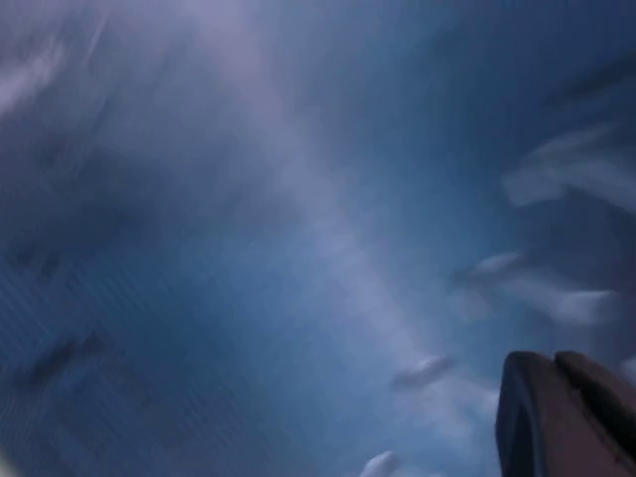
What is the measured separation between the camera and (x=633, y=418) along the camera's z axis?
0.086 meters

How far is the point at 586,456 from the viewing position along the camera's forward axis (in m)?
0.076

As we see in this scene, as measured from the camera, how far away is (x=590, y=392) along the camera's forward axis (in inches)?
3.76

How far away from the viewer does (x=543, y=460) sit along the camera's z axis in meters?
0.076

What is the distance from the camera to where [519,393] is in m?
0.101

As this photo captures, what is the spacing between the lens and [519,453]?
0.100 metres

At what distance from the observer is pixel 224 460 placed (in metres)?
0.219
